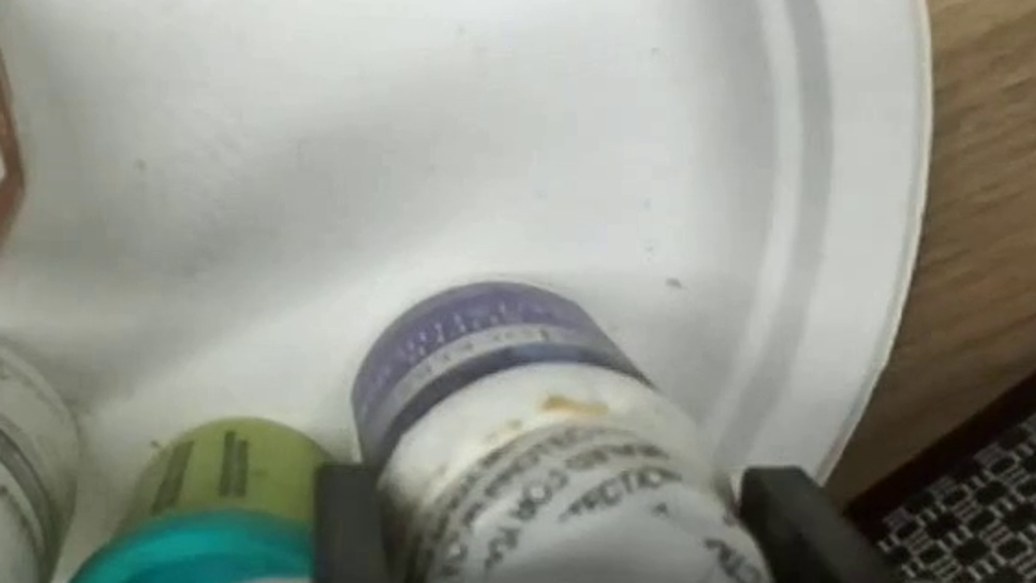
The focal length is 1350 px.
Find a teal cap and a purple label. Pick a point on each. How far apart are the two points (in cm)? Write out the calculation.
Teal cap: at (184, 560), depth ≈ 16.8 cm
Purple label: at (488, 366), depth ≈ 17.2 cm
Offset across the image ≈ 4.5 cm
Depth offset = 17.2 - 16.8 = 0.4 cm
Straight-line distance = √(offset across the image² + depth offset²) = √(4.5² + 0.4²) = 4.5 cm
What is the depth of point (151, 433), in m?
0.228
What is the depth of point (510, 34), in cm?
20.5
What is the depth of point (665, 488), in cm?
14.4
